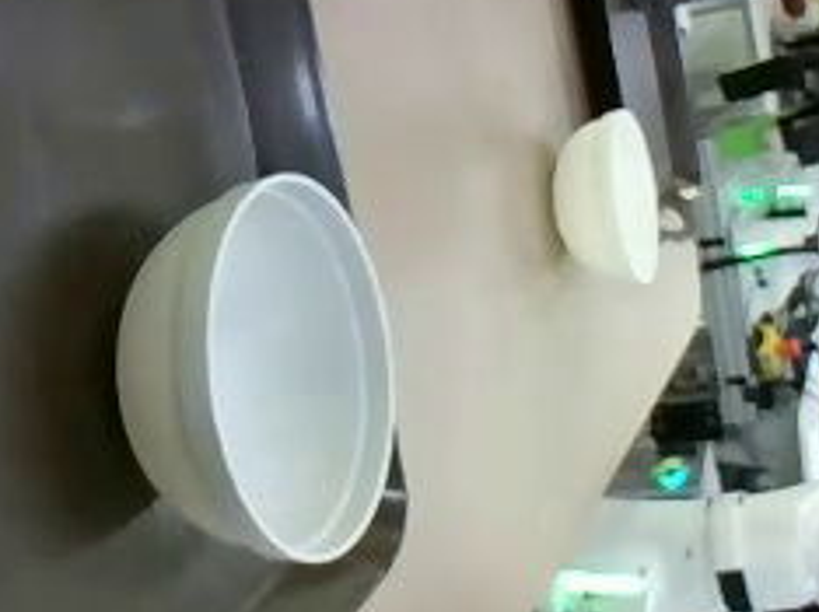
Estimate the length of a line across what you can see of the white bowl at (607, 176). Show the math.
Physical span ≈ 9.9 cm
Opposite edges: (599, 119), (612, 275)
Apparent span = √((612 − 599)² + (275 − 119)²) = 157 px
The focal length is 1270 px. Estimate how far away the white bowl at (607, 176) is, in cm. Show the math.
Depth = focal length × physical span ÷ apparent span = 1270 × 9.9 ÷ 157 = 80.1 cm
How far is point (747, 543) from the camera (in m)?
1.12
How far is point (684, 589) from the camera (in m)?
1.14
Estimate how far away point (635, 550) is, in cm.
113.3
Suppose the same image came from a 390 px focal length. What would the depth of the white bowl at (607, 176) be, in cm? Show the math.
Depth = focal length × physical span ÷ apparent span = 390 × 9.9 ÷ 157 = 24.6 cm
